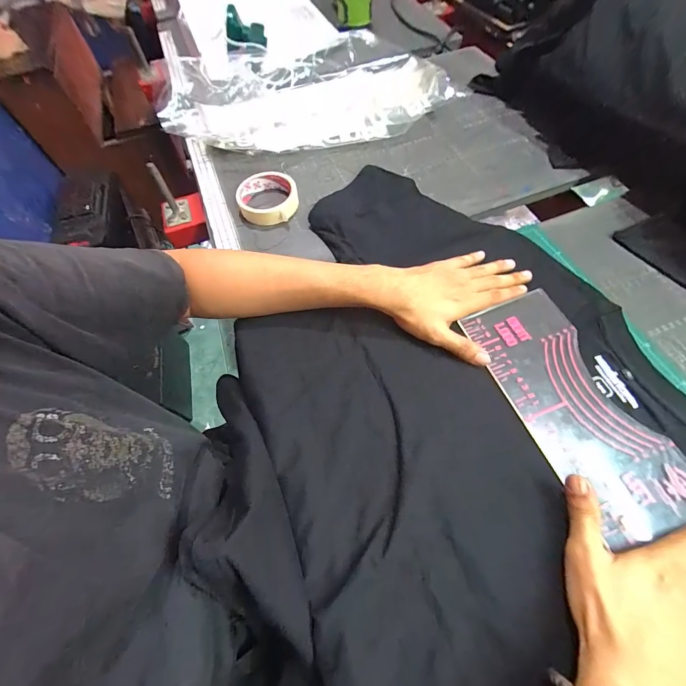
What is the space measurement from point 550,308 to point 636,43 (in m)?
0.37

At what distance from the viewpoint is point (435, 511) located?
294 millimetres

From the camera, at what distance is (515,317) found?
14.79 inches

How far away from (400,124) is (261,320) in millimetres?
458

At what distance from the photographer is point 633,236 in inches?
17.11

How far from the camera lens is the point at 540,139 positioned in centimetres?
54.0

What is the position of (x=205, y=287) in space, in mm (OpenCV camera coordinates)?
(-159, -65, 365)

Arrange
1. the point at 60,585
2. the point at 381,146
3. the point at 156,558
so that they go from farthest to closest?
the point at 381,146 > the point at 156,558 > the point at 60,585

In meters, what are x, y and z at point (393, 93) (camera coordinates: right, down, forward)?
(0.090, -0.446, 0.570)

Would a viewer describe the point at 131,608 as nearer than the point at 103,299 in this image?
Yes

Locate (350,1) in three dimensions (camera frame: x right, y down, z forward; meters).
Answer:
(0.017, -0.753, 0.705)

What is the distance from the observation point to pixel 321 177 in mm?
544

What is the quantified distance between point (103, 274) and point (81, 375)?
0.10 metres

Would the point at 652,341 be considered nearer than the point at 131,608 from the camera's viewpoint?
No

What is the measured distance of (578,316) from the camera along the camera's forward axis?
376 mm

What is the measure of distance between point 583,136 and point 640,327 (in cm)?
32.4

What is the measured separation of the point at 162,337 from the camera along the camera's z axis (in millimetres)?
1414

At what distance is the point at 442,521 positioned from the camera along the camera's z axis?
28.9 centimetres

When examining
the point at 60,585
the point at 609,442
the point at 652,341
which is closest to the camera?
the point at 60,585

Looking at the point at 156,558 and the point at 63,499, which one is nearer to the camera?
the point at 63,499

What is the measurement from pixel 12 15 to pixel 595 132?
8.665 feet

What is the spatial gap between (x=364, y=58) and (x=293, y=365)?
0.72m

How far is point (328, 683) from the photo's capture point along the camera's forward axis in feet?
0.78
